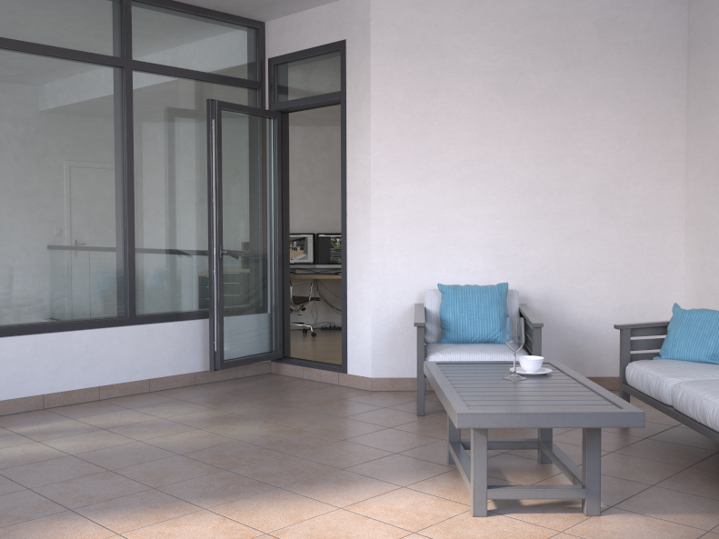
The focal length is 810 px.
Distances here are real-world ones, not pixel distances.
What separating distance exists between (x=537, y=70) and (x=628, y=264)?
1555mm

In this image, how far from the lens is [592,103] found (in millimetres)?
5856

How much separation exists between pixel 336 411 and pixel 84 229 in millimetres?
2148

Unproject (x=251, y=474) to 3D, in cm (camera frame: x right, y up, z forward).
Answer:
(-52, -98, 386)

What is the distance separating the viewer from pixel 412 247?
5.88 m

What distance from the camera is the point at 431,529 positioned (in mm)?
3129

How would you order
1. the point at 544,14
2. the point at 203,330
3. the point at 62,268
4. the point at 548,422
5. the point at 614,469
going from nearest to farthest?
the point at 548,422 < the point at 614,469 < the point at 62,268 < the point at 544,14 < the point at 203,330

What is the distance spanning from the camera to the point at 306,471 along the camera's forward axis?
3.90 metres

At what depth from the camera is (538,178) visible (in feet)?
19.3

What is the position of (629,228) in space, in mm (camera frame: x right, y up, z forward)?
(1966, 298, 5897)

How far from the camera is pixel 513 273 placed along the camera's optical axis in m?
5.90

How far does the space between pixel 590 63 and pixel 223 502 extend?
412 cm

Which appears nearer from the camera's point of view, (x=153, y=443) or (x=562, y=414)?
(x=562, y=414)

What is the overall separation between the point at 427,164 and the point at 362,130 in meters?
0.54

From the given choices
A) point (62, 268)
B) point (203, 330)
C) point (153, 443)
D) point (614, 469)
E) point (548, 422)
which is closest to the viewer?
point (548, 422)

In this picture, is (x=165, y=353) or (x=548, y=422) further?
(x=165, y=353)

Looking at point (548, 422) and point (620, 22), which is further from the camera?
point (620, 22)

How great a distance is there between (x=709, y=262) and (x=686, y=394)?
186cm

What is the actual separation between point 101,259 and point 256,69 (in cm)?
208

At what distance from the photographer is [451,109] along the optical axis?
5.84 m

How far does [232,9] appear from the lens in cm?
625

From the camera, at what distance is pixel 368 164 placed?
5.87 m

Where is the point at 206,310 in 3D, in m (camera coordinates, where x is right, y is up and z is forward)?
(-1.20, -0.32, 6.31)
